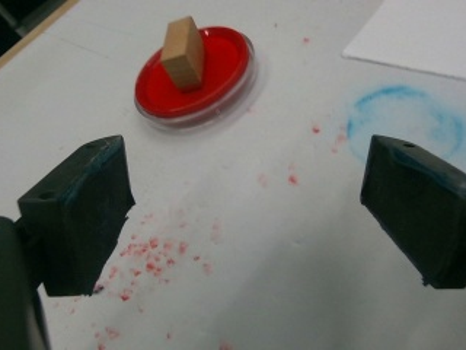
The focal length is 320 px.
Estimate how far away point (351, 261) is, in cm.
11.6
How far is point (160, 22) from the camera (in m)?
0.270
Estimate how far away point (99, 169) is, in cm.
8.6
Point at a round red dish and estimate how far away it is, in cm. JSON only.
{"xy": [162, 102], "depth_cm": 18.5}
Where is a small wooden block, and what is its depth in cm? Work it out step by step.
Position in the image: (184, 47)
Endpoints: (182, 19), (182, 89)
Apparent span = 89 - 19 = 70 px
Real span: about 3.9 cm
Depth = focal length * real span / apparent span = 320 * 3.9 / 70 = 17.8 cm
